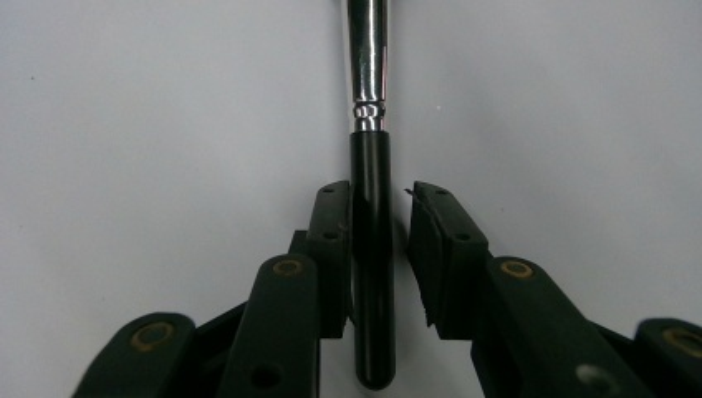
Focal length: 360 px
The vector from the spot at pixel <558, 53> to the handle at <370, 249> has a length of 9.1 centimetres.
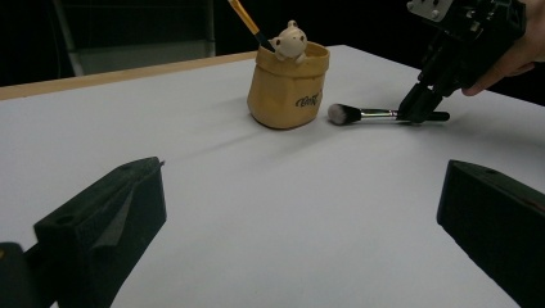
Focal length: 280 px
The vector from the spot at pixel <115, 105> to the tan cup at <288, 87> has a length of 19.8 centimetres.
